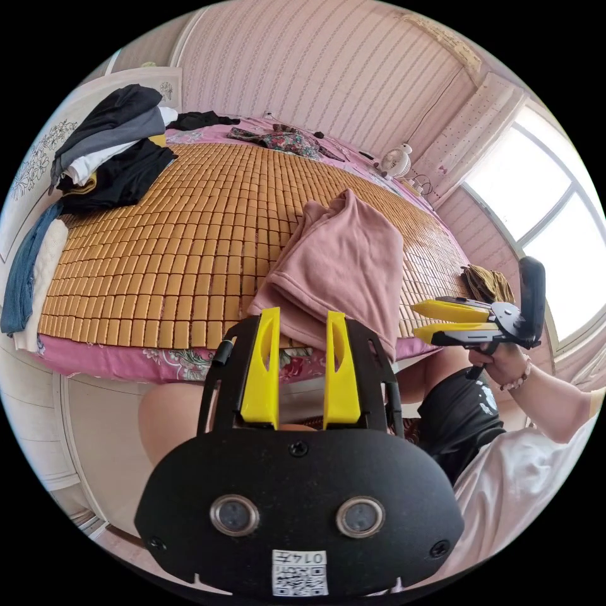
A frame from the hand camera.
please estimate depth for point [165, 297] ~9.2 inches
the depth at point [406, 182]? ~45.5 inches
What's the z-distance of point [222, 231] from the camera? ~12.7 inches
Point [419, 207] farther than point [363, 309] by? ~28.9 inches
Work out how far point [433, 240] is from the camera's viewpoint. ~30.3 inches
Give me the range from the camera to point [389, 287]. ~12.3 inches
